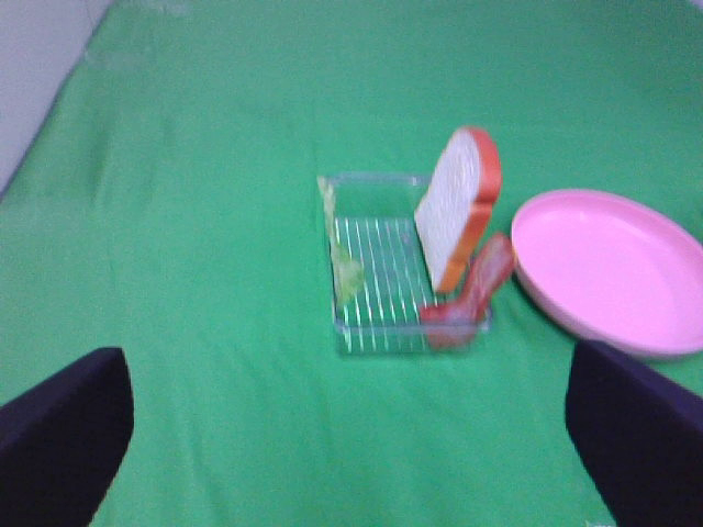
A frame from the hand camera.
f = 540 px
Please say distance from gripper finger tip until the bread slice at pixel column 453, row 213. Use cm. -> The gap is 38.9 centimetres.
